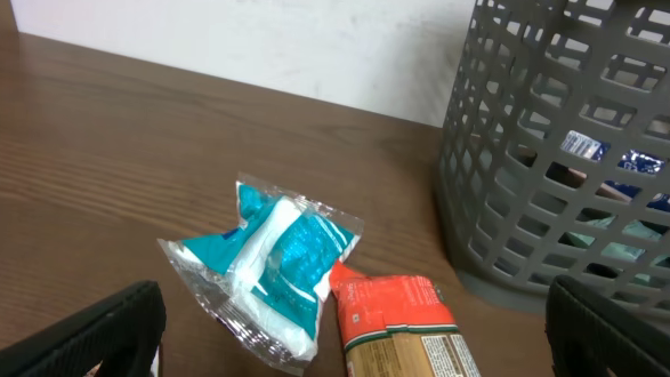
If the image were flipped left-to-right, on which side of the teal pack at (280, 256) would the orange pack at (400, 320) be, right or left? left
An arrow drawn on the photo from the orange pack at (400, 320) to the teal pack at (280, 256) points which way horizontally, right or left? left
